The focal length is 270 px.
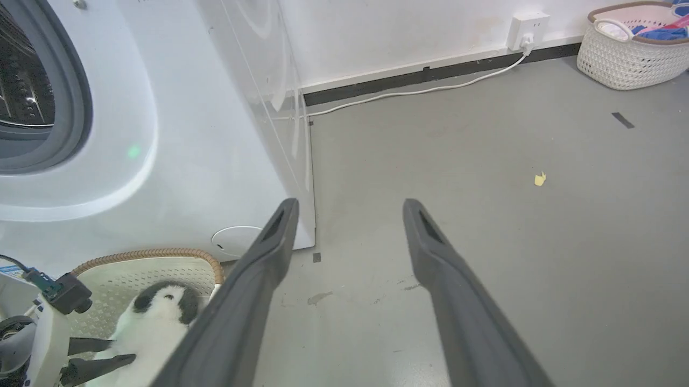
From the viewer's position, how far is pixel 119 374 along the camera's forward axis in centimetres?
36.4

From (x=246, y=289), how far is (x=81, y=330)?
23.52 inches

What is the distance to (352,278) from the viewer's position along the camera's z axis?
1.787ft

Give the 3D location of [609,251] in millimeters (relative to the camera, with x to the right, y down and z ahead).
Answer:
(516, 75, 497)

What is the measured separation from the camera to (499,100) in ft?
2.610

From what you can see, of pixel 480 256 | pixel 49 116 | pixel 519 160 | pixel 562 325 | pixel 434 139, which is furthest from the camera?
pixel 434 139

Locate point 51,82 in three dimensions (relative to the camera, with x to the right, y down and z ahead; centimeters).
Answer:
(-30.6, -13.6, 25.8)

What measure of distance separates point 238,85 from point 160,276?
39.0cm

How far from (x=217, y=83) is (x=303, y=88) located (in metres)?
0.626

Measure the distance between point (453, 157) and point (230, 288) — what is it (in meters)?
0.705

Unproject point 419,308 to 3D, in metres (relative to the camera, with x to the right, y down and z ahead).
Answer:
(0.139, 0.179, 0.491)

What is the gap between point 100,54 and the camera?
0.814 feet

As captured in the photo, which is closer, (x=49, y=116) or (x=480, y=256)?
(x=49, y=116)

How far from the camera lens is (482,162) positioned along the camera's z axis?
2.168ft

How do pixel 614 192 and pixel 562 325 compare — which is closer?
pixel 562 325

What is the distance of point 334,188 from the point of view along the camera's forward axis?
0.687 meters

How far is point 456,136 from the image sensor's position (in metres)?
0.728

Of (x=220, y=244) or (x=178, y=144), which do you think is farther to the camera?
(x=220, y=244)

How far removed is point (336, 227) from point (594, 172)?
62.4 centimetres

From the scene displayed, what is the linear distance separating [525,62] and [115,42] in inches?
44.25

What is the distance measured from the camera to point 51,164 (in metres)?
0.339

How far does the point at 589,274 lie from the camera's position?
47.9cm

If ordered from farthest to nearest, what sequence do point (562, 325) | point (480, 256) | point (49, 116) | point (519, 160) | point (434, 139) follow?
point (434, 139) → point (519, 160) → point (480, 256) → point (562, 325) → point (49, 116)
